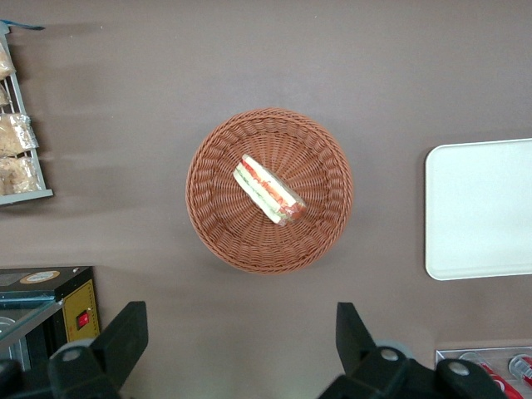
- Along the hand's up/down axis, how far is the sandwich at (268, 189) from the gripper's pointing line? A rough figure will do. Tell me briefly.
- Roughly 16 millimeters up.
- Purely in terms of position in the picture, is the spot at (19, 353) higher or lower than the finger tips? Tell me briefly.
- In the picture, the spot at (19, 353) appears lower than the finger tips.
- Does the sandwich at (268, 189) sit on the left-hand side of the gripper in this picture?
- No
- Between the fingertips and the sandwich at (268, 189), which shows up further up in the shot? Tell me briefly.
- The sandwich at (268, 189) is further up in the shot.
